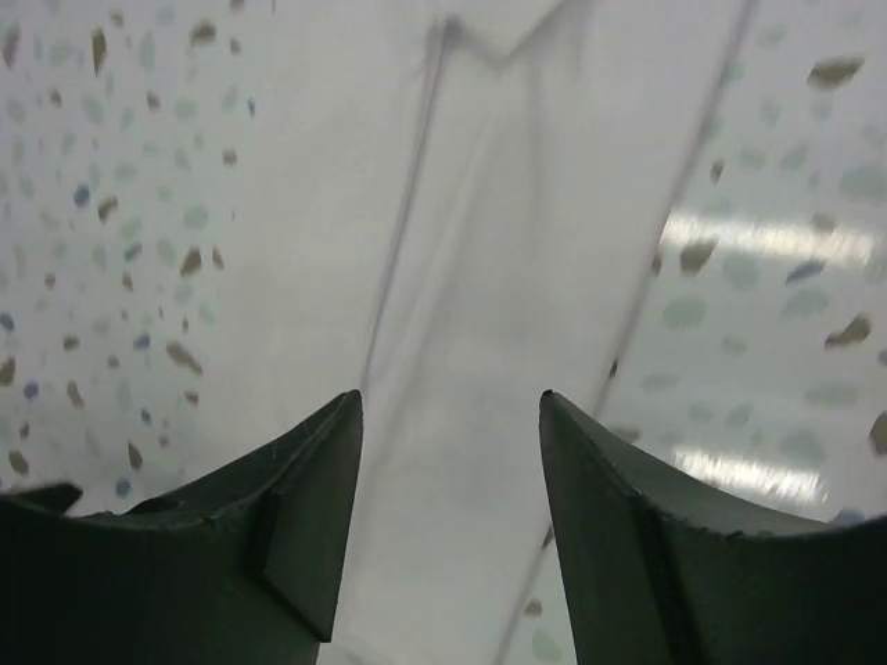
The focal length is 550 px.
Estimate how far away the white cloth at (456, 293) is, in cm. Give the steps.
True size ≈ 22.6 cm
Opposite edges: (238, 214), (613, 350)
Apparent size = √((613 − 238)² + (350 − 214)²) = 399 px
Distance from the camera = focal length × true size / apparent size = 550 × 22.6 / 399 = 31.2 cm
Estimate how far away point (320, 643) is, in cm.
10.5
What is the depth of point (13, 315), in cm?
38.0
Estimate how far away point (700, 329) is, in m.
0.256
